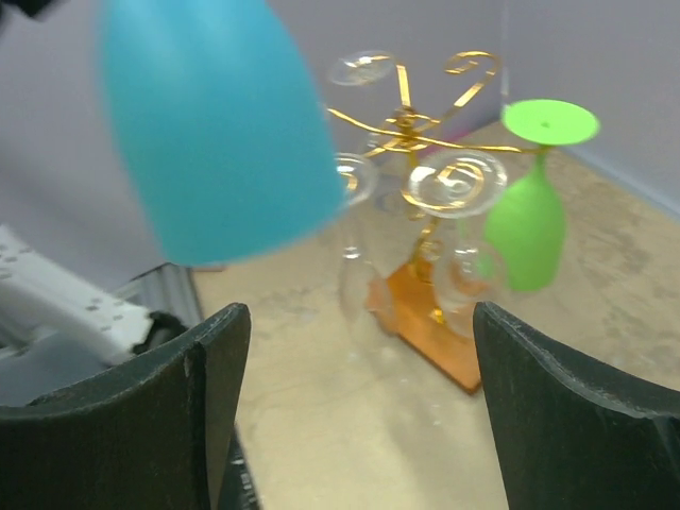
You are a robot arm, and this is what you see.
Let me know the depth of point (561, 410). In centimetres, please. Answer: About 8.0 cm.
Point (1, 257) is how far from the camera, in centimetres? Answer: I'd say 48.3 cm.
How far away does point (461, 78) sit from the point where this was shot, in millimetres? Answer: Looks like 898 mm.
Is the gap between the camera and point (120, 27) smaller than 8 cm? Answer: no
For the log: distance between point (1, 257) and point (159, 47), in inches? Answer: Looks like 17.4 in.
